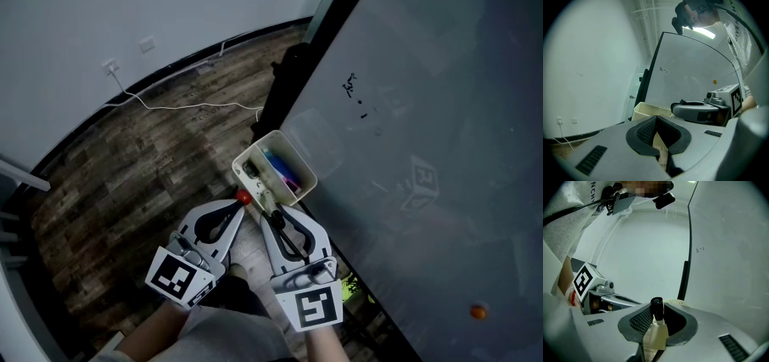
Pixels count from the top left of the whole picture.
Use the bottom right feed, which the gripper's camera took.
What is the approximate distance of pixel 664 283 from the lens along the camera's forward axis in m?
1.321

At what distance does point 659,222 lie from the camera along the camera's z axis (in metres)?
1.627

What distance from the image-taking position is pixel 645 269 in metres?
1.377

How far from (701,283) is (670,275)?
1243 mm

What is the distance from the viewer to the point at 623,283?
1.324 meters

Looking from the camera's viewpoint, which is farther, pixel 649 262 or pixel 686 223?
pixel 686 223

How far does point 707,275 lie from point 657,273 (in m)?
1.249

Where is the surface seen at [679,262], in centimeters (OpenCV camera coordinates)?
(59.5, -23.0, 139.7)

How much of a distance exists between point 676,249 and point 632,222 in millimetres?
1800

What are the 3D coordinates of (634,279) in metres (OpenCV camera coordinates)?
(-0.520, 0.197, 1.339)

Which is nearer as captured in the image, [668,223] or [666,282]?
[666,282]

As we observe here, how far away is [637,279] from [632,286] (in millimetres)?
215

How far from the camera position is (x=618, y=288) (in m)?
1.306

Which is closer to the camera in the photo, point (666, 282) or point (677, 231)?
point (666, 282)

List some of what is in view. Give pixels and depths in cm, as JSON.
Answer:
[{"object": "whiteboard marker", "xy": [657, 310], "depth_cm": 8.9}]

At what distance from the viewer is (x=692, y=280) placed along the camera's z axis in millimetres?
172

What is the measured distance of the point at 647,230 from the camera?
5.130 feet

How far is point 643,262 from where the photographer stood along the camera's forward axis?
1405 millimetres
